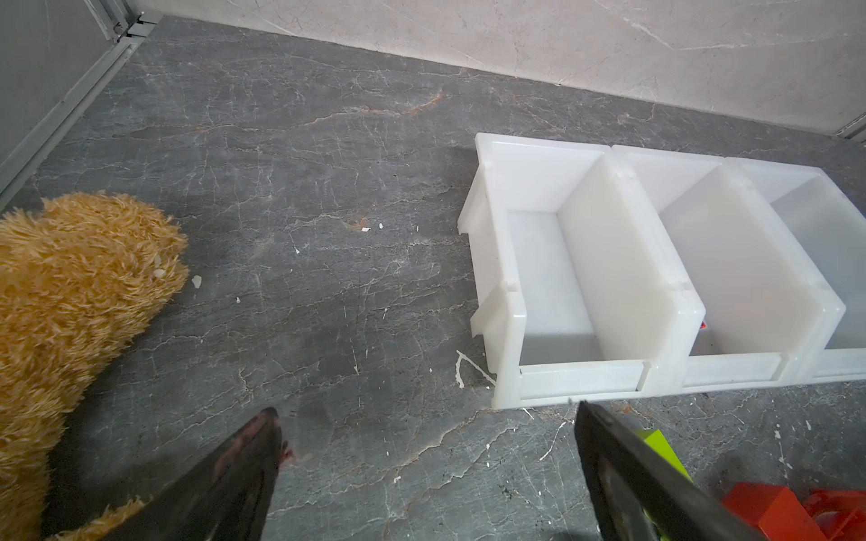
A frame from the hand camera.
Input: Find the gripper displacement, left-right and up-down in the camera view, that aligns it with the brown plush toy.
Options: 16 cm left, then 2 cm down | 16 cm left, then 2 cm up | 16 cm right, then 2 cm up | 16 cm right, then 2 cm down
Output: 16 cm left, then 2 cm up
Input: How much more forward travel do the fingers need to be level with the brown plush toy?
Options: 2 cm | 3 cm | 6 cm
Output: 6 cm
